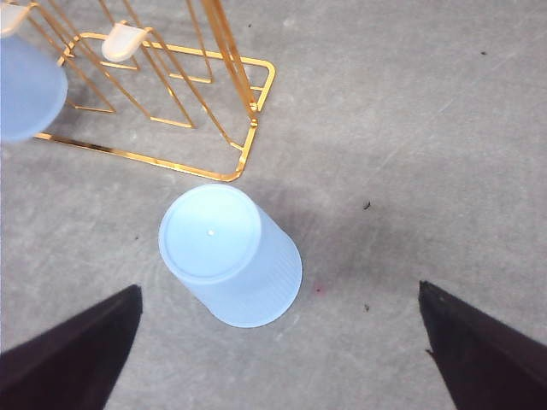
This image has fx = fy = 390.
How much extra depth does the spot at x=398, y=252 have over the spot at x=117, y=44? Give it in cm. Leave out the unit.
8.1

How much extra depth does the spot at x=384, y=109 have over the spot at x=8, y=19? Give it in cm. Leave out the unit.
11.0

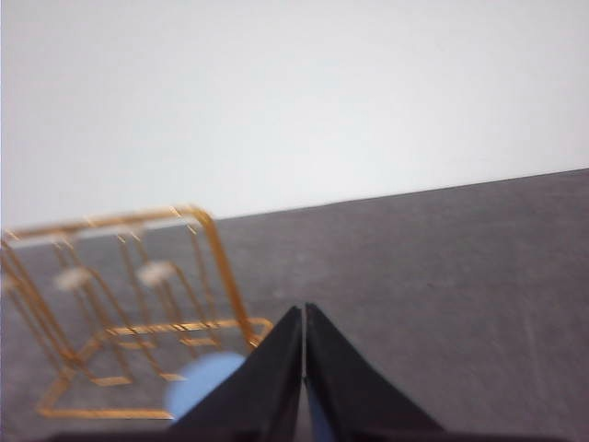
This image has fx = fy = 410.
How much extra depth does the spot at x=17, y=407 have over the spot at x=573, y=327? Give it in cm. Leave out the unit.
6.2

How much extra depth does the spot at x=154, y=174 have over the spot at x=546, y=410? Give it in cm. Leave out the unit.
46.1

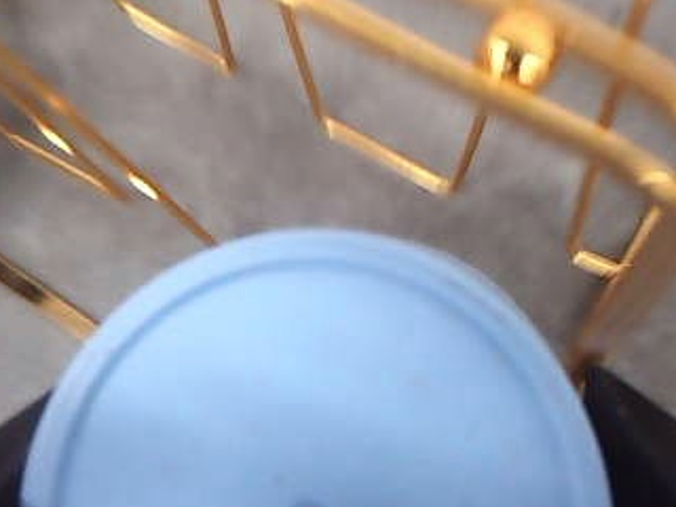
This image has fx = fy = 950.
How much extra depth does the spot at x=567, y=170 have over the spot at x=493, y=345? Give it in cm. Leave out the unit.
18.1

